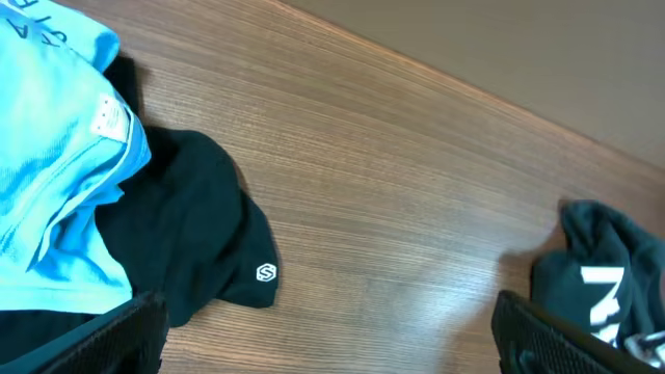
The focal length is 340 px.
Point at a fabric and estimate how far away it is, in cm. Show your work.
Location: (73, 139)
Edge pixels: (74, 52), (74, 311)
Size in the image = 311 − 52 = 259 px
Actual size ≈ 17.9 cm
Distance from the camera = focal length × actual size / size in the image = 340 × 17.9 / 259 = 23.5 cm
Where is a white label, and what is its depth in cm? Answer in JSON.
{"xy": [109, 126], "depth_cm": 22.6}
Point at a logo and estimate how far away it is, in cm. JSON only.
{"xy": [266, 270], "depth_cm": 31.4}
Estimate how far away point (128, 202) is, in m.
0.259
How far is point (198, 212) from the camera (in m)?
0.285
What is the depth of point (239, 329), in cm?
31.6
